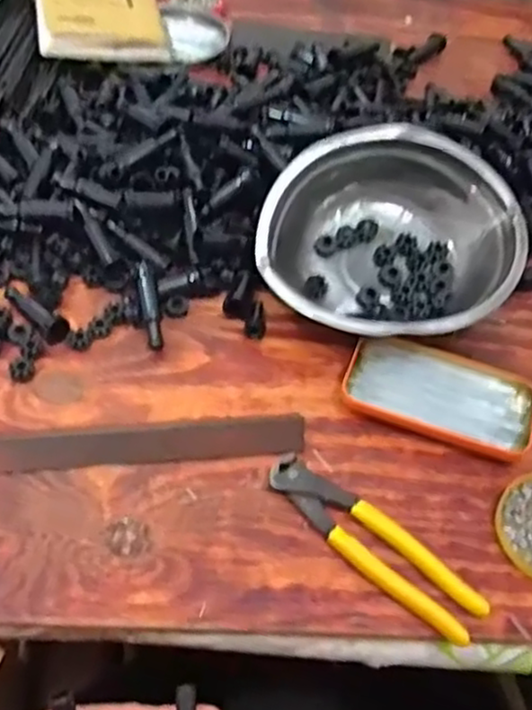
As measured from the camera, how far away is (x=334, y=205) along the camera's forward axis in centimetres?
65.8

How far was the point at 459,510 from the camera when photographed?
1.706 feet

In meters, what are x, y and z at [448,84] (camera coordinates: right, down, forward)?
(0.221, -0.328, 0.896)

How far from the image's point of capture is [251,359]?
58.5 cm

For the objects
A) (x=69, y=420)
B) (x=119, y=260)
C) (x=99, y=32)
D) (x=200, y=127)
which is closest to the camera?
(x=69, y=420)

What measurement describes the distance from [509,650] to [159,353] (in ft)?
1.091

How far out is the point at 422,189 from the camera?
67.2 centimetres

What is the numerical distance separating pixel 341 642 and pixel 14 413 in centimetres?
28.7

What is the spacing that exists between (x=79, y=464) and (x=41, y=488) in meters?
0.031

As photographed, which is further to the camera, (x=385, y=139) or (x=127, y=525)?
(x=385, y=139)

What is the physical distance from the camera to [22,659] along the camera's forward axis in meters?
1.020

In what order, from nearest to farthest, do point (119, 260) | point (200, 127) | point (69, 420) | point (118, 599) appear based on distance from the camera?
point (118, 599) → point (69, 420) → point (119, 260) → point (200, 127)

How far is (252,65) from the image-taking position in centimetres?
86.8

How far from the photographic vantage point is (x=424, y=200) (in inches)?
26.53

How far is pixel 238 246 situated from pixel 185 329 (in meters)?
0.087

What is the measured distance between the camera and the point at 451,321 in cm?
57.4

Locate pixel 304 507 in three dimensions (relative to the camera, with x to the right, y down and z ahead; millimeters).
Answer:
(27, 106, 501)

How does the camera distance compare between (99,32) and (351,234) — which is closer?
(351,234)

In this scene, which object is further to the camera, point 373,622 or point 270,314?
point 270,314

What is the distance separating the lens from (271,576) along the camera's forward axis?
0.471 meters

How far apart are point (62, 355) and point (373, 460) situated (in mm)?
256

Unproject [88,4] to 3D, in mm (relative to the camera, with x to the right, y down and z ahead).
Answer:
(-208, -409, 849)

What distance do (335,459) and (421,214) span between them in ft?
0.866
